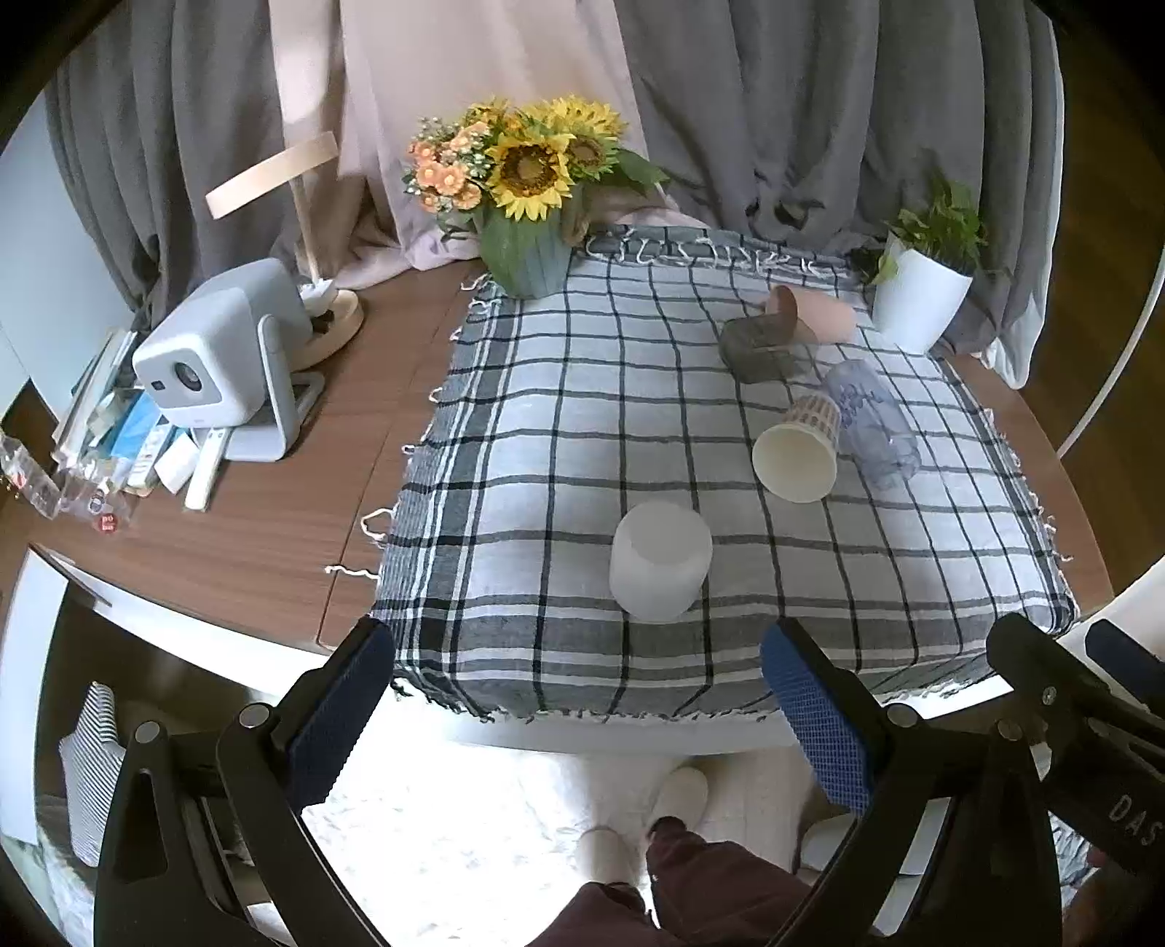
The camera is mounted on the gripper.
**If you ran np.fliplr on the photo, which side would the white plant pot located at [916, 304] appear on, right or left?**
left

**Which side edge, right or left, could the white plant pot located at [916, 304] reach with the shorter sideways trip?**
right

